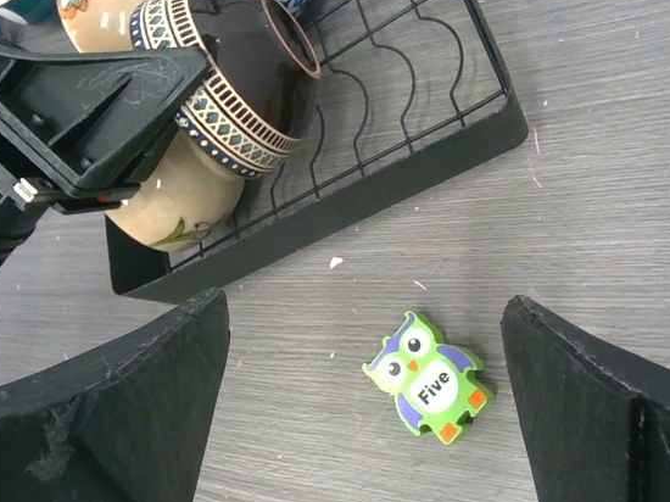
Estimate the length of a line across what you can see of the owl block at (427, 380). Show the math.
Actual span ≈ 6.7 cm
Edges: (383, 344), (473, 418)
Span in pixels = sqrt((473 - 383)^2 + (418 - 344)^2) = 117 px
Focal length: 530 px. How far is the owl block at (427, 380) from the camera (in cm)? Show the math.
Distance = focal length * actual span / span in pixels = 530 * 6.7 / 117 = 30.4 cm
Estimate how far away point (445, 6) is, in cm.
34.4
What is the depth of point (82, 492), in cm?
7.4
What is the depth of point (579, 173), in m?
0.307
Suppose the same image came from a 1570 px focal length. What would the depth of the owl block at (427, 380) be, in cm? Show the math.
Distance = focal length * actual span / span in pixels = 1570 * 6.7 / 117 = 89.9 cm
